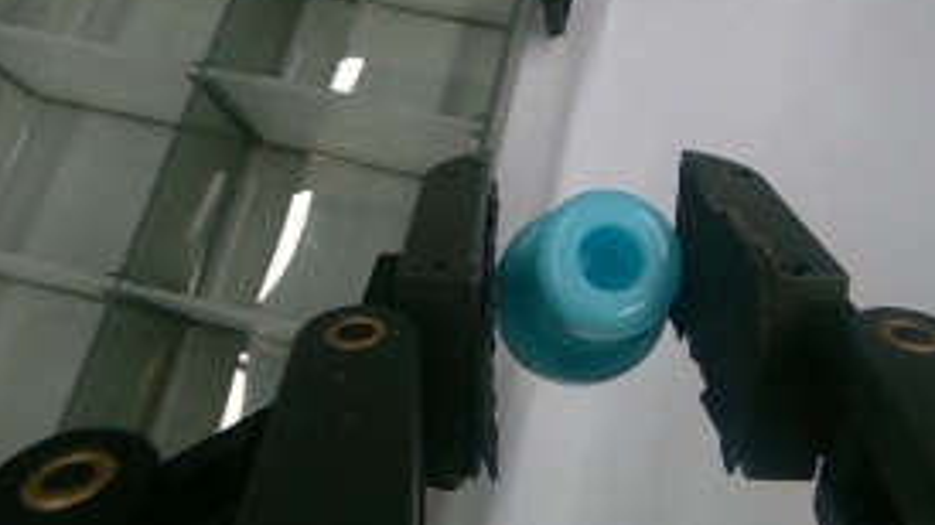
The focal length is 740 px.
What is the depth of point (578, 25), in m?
0.22
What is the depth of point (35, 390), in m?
0.18
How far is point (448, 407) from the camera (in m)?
0.07
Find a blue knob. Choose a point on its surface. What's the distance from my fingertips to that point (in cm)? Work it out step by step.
Where the fingertips would meet: pixel (585, 216), depth ≈ 11.4 cm
Blue knob: pixel (588, 274), depth ≈ 8.3 cm
Ahead = object depth - fingertip depth = 8.3 - 11.4 = -3.1 cm
Right of the fingertips ≈ -0.2 cm
Down from the fingertips ≈ 0.5 cm
Straight-line distance = √(ahead² + right² + down²) = √((-3.1)² + (-0.2)² + 0.5²) = 3.1 cm
